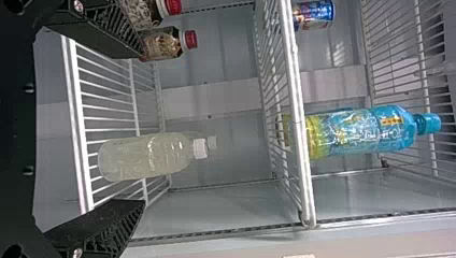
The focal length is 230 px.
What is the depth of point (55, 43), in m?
0.674
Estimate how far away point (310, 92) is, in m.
0.613
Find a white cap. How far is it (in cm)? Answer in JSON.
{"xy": [200, 147], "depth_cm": 34.6}
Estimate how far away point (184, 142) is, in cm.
34.7
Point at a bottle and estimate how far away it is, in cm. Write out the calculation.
Pixel: (153, 155)
Opposite edges: (154, 133), (160, 174)
Size in the image = √((160 − 154)² + (174 − 133)²) = 41 px
Real size ≈ 5.9 cm
Depth = focal length × real size ÷ size in the image = 230 × 5.9 ÷ 41 = 33.1 cm
